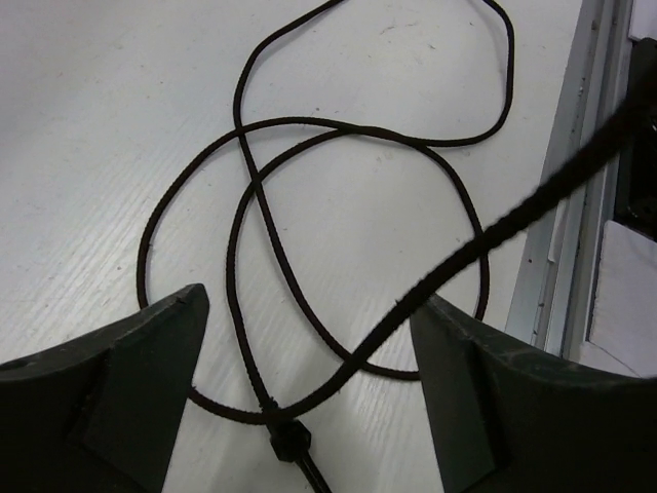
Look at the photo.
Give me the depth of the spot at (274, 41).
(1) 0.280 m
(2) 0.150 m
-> 1
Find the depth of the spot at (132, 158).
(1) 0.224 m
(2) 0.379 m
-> 1
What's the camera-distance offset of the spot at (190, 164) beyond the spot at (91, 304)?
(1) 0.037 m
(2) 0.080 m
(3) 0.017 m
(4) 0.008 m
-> 1
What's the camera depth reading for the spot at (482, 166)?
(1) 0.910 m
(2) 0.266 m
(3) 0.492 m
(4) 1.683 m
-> 2
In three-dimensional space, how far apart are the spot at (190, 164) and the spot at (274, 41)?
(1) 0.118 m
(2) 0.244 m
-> 1
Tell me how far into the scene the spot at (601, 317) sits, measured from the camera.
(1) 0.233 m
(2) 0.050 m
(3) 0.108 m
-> 1
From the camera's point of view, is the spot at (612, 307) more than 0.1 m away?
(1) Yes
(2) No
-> 1
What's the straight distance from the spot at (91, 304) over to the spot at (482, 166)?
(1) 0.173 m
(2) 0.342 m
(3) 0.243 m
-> 3
